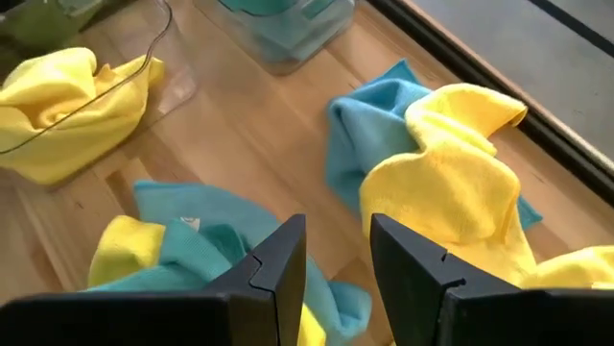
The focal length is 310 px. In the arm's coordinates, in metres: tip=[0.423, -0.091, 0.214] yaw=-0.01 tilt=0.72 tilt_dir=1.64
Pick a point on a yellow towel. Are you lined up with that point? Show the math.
Yellow towel: at (52, 85)
Spot straight below the gripper: (339, 267)
Error right in the image ≈ -0.275 m
Error up in the image ≈ 0.165 m
Image right, in the arm's axes = (cos(yaw), sin(yaw)) = (cos(-0.01), sin(-0.01)) = (1.000, -0.010)
Image up, in the arm's axes = (-sin(yaw), cos(yaw)) = (0.010, 1.000)
Move = error right · image right + error up · image up = -0.275 · (1.000, -0.010) + 0.165 · (0.010, 1.000) = (-0.273, 0.168) m
New position = tip + move = (0.423, -0.091) + (-0.273, 0.168) = (0.150, 0.077) m
Distance to move = √((-0.273)² + 0.168²) = 0.321 m
Lined up (within 0.02 m)? 0.321 ≥ 0.02, so no
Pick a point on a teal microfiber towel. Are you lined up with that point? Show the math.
Teal microfiber towel: at (369, 137)
Spot straight below the gripper: (339, 267)
Error right in the image ≈ 0.032 m
Error up in the image ≈ 0.116 m
Image right, in the arm's axes = (cos(yaw), sin(yaw)) = (cos(-0.01), sin(-0.01)) = (1.000, -0.010)
Image up, in the arm's axes = (-sin(yaw), cos(yaw)) = (0.010, 1.000)
Move = error right · image right + error up · image up = 0.032 · (1.000, -0.010) + 0.116 · (0.010, 1.000) = (0.033, 0.116) m
New position = tip + move = (0.423, -0.091) + (0.033, 0.116) = (0.456, 0.025) m
Distance to move = √(0.033² + 0.116²) = 0.121 m
Lined up (within 0.02 m)? 0.121 ≥ 0.02, so no
